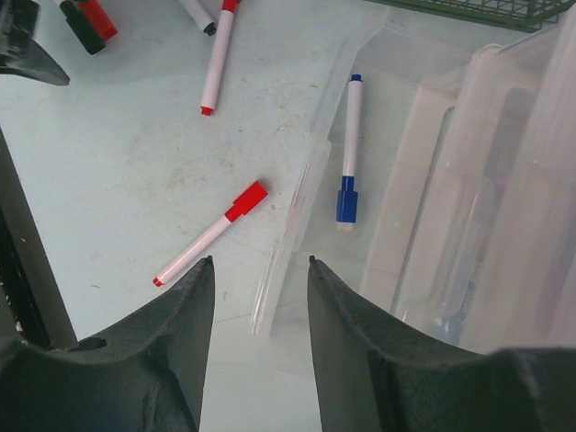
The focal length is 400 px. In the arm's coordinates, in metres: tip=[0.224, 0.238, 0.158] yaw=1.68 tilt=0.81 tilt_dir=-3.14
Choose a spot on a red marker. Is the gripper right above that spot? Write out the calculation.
Red marker: pixel (222, 31)
Where the gripper would land: (240, 225)
Offset right in the picture: about -0.011 m
Offset up in the picture: about 0.135 m
Picture right, in the arm's axes = (cos(yaw), sin(yaw)) = (cos(1.68), sin(1.68)) = (-0.109, 0.994)
Picture up, in the arm's axes = (-sin(yaw), cos(yaw)) = (-0.994, -0.109)
Move = offset right * picture right + offset up * picture up = -0.011 * (-0.109, 0.994) + 0.135 * (-0.994, -0.109) = (-0.133, -0.026) m
New position = tip + move = (0.224, 0.238) + (-0.133, -0.026) = (0.091, 0.212) m
Distance to move = sqrt((-0.133)^2 + (-0.026)^2) = 0.136 m
Lined up (within 0.02 m)? 0.136 >= 0.02, so no
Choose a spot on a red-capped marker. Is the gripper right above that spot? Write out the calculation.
Red-capped marker: pixel (254, 193)
Where the gripper would land: (240, 225)
Offset right in the picture: about 0.011 m
Offset up in the picture: about 0.025 m
Picture right, in the arm's axes = (cos(yaw), sin(yaw)) = (cos(1.68), sin(1.68)) = (-0.109, 0.994)
Picture up, in the arm's axes = (-sin(yaw), cos(yaw)) = (-0.994, -0.109)
Move = offset right * picture right + offset up * picture up = 0.011 * (-0.109, 0.994) + 0.025 * (-0.994, -0.109) = (-0.026, 0.008) m
New position = tip + move = (0.224, 0.238) + (-0.026, 0.008) = (0.198, 0.246) m
Distance to move = sqrt((-0.026)^2 + 0.008^2) = 0.027 m
Lined up (within 0.02 m)? 0.027 >= 0.02, so no
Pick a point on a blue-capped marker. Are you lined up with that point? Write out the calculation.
Blue-capped marker: pixel (346, 195)
Where the gripper would land: (240, 225)
Offset right in the picture: about 0.076 m
Offset up in the picture: about 0.023 m
Picture right, in the arm's axes = (cos(yaw), sin(yaw)) = (cos(1.68), sin(1.68)) = (-0.109, 0.994)
Picture up, in the arm's axes = (-sin(yaw), cos(yaw)) = (-0.994, -0.109)
Move = offset right * picture right + offset up * picture up = 0.076 * (-0.109, 0.994) + 0.023 * (-0.994, -0.109) = (-0.031, 0.073) m
New position = tip + move = (0.224, 0.238) + (-0.031, 0.073) = (0.193, 0.311) m
Distance to move = sqrt((-0.031)^2 + 0.073^2) = 0.079 m
Lined up (within 0.02 m)? 0.079 >= 0.02, so no
